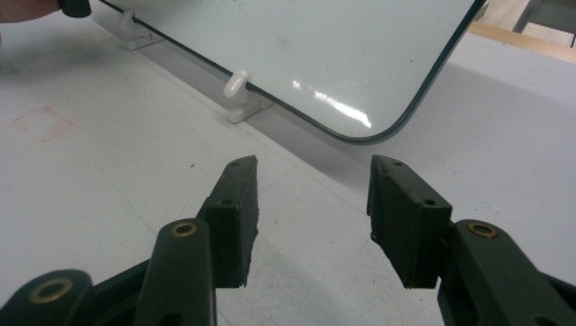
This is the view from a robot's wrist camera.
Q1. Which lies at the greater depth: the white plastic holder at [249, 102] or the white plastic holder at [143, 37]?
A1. the white plastic holder at [143, 37]

